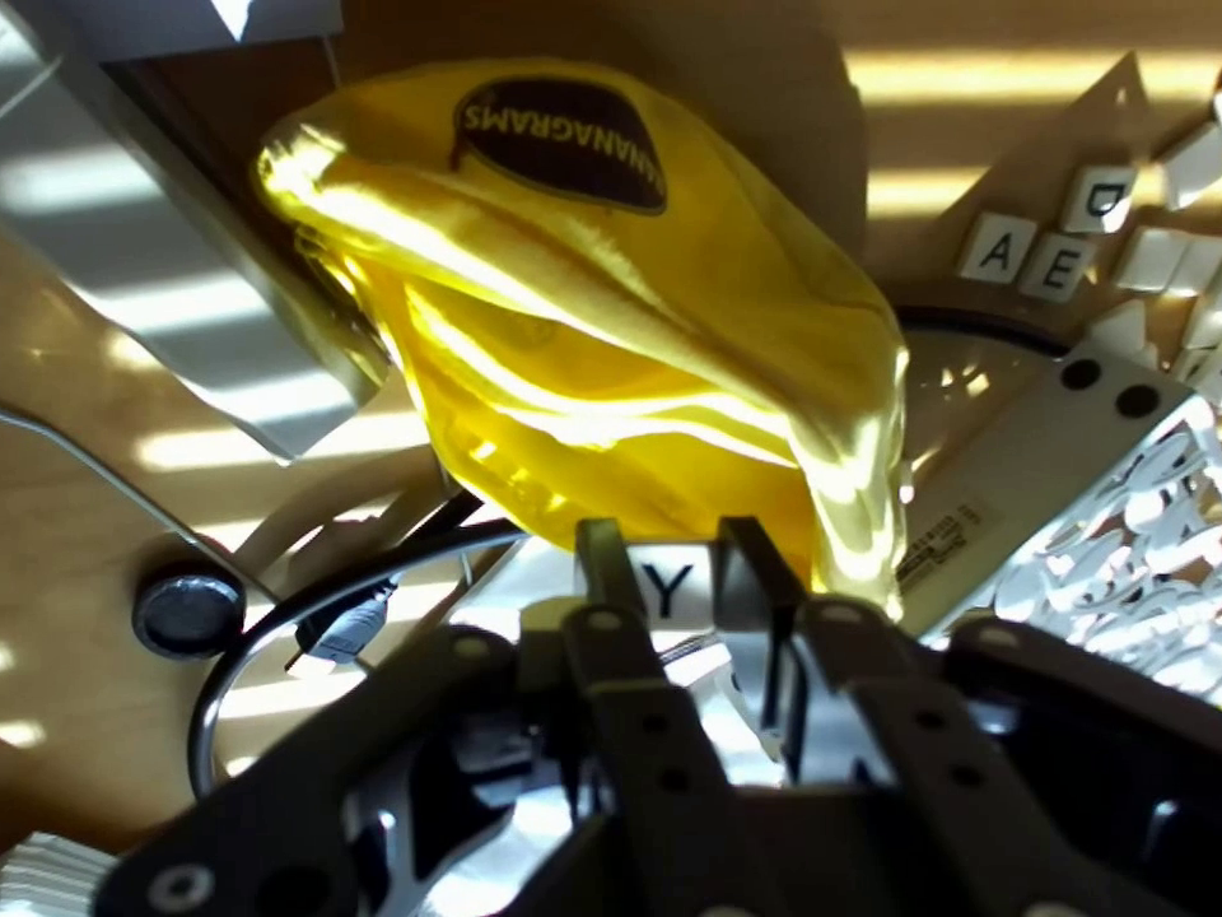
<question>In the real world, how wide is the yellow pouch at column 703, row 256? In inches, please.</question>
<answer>4.2 in.</answer>
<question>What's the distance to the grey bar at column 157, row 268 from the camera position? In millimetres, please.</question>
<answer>180 mm.</answer>
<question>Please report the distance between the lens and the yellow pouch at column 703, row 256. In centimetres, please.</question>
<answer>20.7 cm.</answer>
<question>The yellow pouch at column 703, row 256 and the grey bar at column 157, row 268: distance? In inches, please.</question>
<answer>4.5 in.</answer>
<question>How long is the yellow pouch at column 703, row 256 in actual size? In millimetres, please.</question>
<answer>185 mm.</answer>
